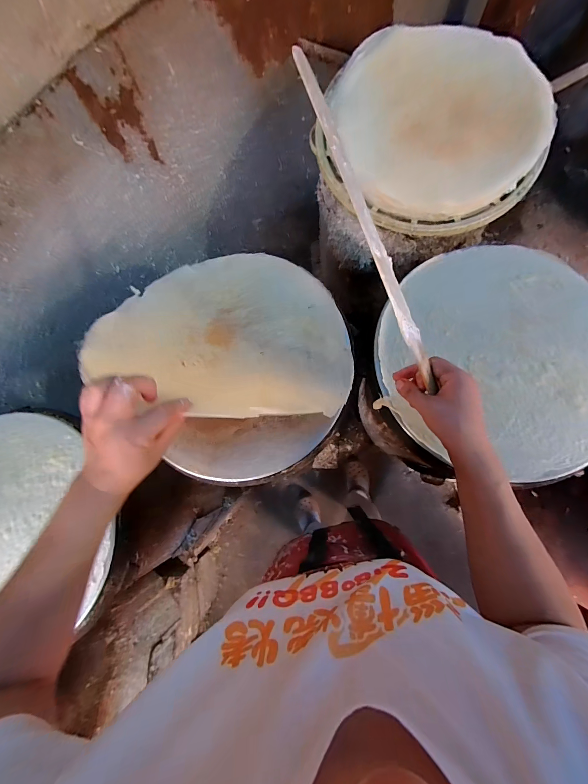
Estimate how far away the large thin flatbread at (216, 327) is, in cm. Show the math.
Edges: (78, 351), (351, 351)
Actual size ≈ 39.6 cm
Size in the image = 351 - 78 = 273 px
Focal length ≈ 310 px
Distance from the camera = focal length · actual size / size in the image = 310 · 39.6 / 273 = 45.0 cm
